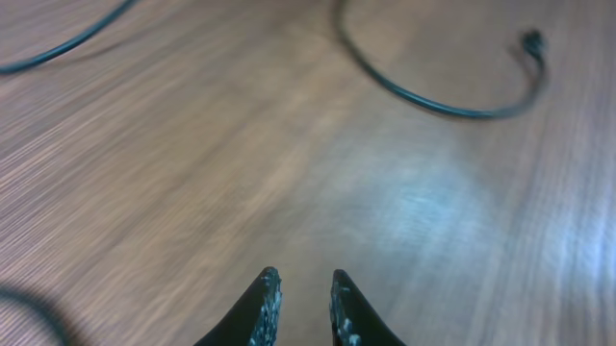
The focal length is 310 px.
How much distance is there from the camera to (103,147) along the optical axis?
195 millimetres

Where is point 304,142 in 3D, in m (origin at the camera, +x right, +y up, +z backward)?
(-0.003, 0.021, -0.208)

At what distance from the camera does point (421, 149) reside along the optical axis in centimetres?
21.1

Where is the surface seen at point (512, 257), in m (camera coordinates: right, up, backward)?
(0.113, -0.046, -0.170)

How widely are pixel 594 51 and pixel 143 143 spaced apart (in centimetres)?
40.4

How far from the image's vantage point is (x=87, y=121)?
0.677 ft

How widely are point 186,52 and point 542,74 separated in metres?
0.305

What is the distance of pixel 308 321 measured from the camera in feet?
0.477

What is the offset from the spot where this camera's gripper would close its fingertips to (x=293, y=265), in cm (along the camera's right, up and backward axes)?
(-0.7, -1.3, -6.5)

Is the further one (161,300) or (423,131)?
(423,131)

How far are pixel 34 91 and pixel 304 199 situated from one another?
20.9 cm

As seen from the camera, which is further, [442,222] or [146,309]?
[442,222]

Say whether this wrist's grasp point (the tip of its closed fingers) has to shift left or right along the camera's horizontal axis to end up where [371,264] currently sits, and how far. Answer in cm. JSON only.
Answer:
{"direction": "right", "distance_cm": 3.4}

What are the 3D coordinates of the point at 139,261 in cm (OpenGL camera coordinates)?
(-8.5, -4.4, -15.6)

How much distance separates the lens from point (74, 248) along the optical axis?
15.8 cm

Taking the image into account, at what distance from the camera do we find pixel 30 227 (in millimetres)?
163

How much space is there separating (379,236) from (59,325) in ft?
0.519

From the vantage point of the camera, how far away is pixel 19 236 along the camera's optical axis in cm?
15.9

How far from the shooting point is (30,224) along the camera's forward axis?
0.164m

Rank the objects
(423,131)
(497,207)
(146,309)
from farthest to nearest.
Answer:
(423,131) > (497,207) > (146,309)

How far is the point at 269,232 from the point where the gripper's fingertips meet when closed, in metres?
0.077

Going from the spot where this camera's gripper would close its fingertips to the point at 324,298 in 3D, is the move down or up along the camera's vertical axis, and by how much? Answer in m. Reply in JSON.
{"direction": "down", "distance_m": 0.027}

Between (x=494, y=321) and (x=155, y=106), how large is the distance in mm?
241

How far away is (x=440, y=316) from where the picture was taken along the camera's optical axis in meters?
0.150

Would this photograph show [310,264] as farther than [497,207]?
No

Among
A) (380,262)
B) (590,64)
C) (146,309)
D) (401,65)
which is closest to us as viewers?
(146,309)

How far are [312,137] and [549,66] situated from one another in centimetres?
23.5
